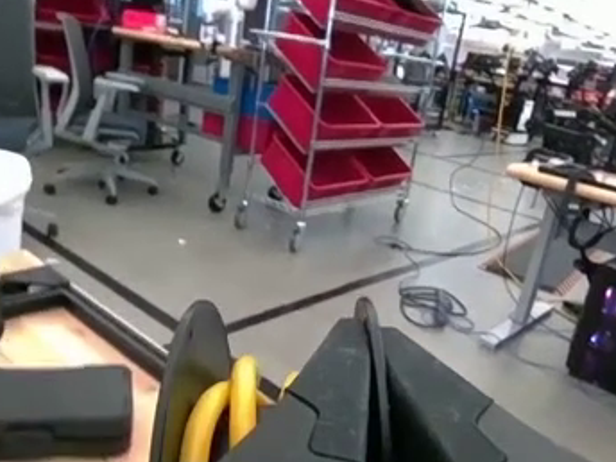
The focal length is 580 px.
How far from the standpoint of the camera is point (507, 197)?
4.82m

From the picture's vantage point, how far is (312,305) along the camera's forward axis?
101.46 inches

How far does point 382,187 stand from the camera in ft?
11.90

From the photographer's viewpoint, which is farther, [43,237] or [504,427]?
[43,237]

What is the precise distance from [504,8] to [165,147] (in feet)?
10.88

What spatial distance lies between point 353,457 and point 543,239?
8.886ft

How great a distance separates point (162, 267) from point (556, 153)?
1.84 m

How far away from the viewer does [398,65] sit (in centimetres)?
374.3

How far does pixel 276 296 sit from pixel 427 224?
1.77 m

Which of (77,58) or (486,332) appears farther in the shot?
(77,58)

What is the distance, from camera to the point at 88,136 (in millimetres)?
3412

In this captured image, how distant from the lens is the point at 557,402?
211.4cm

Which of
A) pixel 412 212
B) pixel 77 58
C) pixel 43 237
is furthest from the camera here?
pixel 412 212

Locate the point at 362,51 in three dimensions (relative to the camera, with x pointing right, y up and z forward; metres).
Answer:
(0.306, 1.005, 3.267)

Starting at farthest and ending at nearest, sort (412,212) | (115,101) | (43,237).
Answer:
1. (412,212)
2. (115,101)
3. (43,237)

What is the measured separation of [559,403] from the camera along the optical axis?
2.10m

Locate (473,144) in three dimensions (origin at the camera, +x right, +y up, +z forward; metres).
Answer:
(1.617, 0.844, 5.655)

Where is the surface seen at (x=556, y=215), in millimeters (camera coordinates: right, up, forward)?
(1056, 64, 2448)

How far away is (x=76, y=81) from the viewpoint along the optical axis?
10.756 ft

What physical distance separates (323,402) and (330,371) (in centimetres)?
1.0

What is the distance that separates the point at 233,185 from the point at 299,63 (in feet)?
3.39

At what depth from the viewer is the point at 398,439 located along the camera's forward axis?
0.08 m

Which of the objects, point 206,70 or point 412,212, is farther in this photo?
point 412,212
